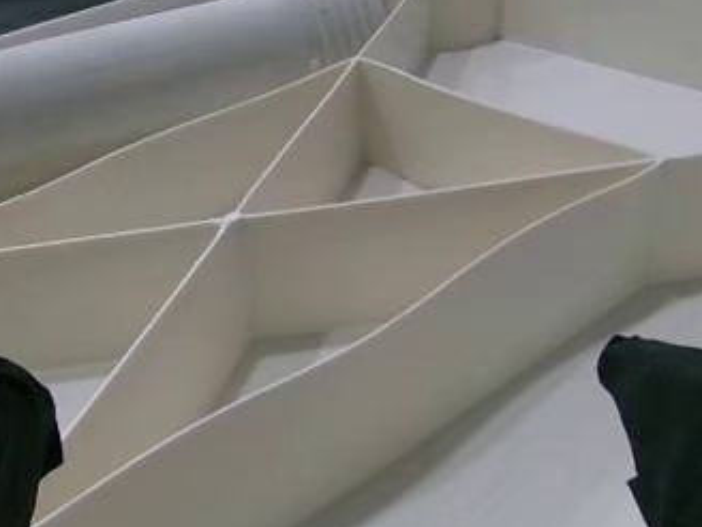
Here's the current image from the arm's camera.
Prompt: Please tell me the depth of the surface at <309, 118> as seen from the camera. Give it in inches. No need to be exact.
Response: Approximately 10 in.

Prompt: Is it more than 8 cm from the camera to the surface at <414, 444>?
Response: Yes.

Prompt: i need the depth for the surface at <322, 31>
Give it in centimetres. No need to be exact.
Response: Estimated at 28 cm.

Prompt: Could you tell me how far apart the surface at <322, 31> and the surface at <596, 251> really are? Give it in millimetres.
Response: Just about 130 mm.

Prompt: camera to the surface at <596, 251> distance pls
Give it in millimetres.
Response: 197 mm, roughly.

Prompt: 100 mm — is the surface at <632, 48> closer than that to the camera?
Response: No.

